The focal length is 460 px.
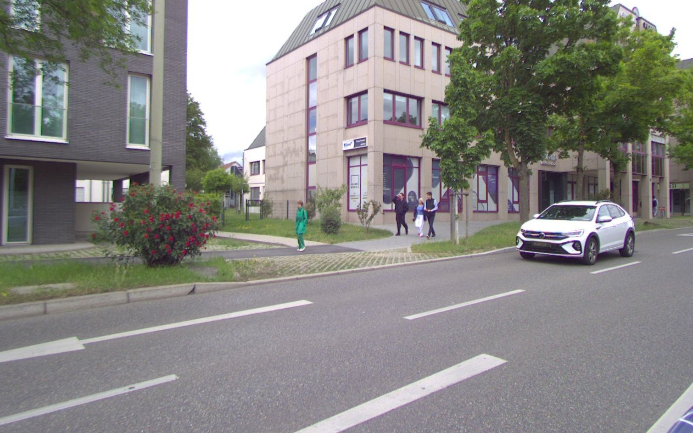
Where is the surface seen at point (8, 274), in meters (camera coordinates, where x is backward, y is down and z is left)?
(-7.28, 0.91, 5.54)

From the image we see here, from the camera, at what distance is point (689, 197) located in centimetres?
5093

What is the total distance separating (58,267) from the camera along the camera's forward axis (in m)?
7.94

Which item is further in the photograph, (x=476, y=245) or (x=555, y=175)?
(x=555, y=175)

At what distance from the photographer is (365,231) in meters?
19.8

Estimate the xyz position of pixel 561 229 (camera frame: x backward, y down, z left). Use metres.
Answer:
(-11.21, 0.29, -5.15)

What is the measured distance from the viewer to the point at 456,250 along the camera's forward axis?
13159 mm

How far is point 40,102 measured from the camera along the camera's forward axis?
14595mm

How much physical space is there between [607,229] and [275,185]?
76.5 feet

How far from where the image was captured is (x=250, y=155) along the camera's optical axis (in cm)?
5984

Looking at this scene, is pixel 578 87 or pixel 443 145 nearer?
pixel 443 145

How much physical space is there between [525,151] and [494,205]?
12396 mm

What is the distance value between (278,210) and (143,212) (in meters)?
23.5

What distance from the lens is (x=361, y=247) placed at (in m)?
15.2

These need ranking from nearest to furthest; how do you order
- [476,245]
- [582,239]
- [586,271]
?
[586,271]
[582,239]
[476,245]

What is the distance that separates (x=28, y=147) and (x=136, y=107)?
12.6 ft

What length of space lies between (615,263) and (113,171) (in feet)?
66.5

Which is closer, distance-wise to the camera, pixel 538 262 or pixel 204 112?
pixel 538 262

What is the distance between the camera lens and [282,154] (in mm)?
31066

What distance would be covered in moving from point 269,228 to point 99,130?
860 cm

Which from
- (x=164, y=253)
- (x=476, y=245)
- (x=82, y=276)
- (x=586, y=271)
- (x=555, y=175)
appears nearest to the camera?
(x=82, y=276)

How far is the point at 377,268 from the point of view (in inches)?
384

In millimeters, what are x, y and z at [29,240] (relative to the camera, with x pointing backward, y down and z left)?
(-15681, 826, 11208)
